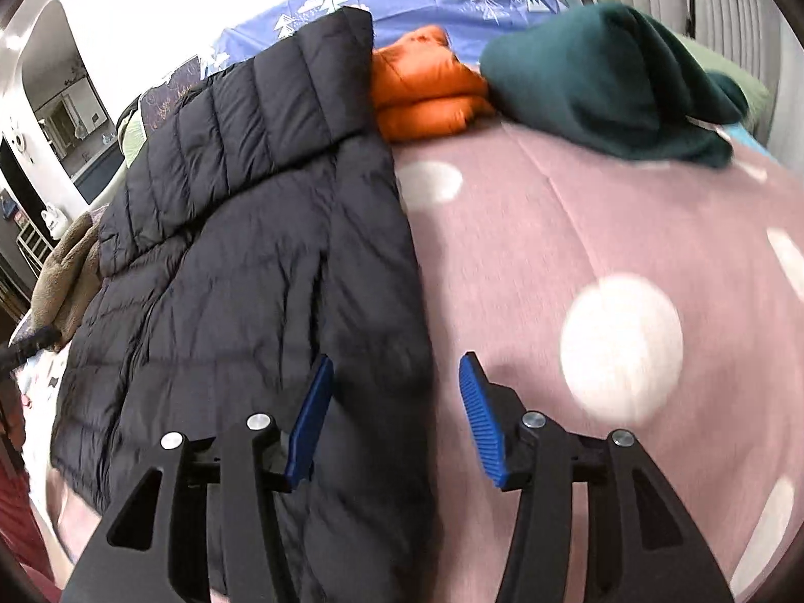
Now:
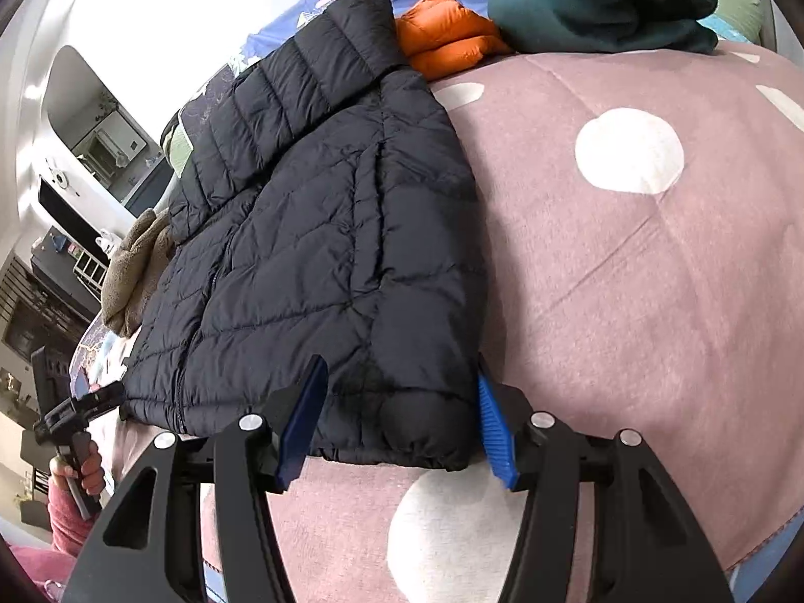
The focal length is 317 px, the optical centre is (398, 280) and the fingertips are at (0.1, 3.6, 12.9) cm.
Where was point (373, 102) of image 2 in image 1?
[324, 175]
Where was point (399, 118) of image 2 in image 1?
[350, 219]
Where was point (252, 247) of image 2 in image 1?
[170, 340]
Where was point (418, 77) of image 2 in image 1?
[383, 160]
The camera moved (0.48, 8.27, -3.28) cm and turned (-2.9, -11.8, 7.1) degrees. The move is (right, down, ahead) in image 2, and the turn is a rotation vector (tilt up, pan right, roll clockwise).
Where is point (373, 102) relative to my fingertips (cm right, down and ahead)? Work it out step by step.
In image 1: (324, 175)
Lens distortion: too large to triangulate
Depth by eye ≈ 26.8 cm
Right of the camera ≈ -2.4 cm
Down from the camera ≈ -17.0 cm
Offset = (right, down, depth) − fingertips = (-2.4, -17.0, 26.8) − (0.1, 3.6, 12.9) = (-2.5, -20.6, 13.9) cm
Between the fingers? no
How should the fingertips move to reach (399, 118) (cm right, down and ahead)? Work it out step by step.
In image 1: (350, 219)
Lens distortion: too large to triangulate
Depth by eye ≈ 22.5 cm
Right of the camera ≈ 0.1 cm
Down from the camera ≈ -12.8 cm
Offset = (right, down, depth) − fingertips = (0.1, -12.8, 22.5) − (0.1, 3.6, 12.9) = (0.0, -16.4, 9.6) cm
Between the fingers? no
